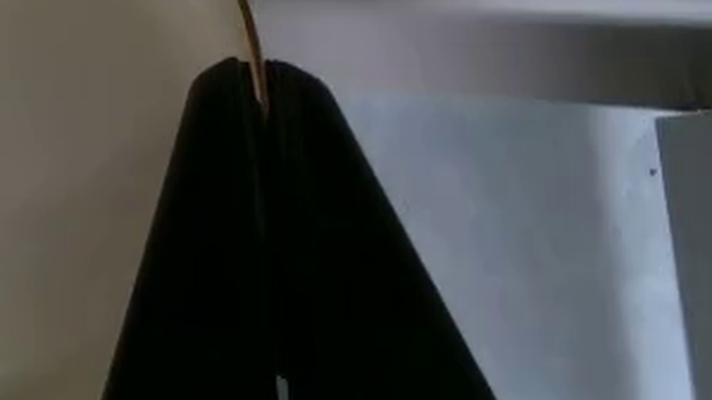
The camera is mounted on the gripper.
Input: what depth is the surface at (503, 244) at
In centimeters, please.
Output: 59.5 centimeters.
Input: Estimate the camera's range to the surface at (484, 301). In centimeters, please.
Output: 60.1 centimeters.
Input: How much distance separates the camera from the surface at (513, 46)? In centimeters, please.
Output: 46.1 centimeters.
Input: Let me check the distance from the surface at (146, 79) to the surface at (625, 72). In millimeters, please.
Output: 359 millimeters.
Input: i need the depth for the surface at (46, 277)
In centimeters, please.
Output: 17.0 centimeters.
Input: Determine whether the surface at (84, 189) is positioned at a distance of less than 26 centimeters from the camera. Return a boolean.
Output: True
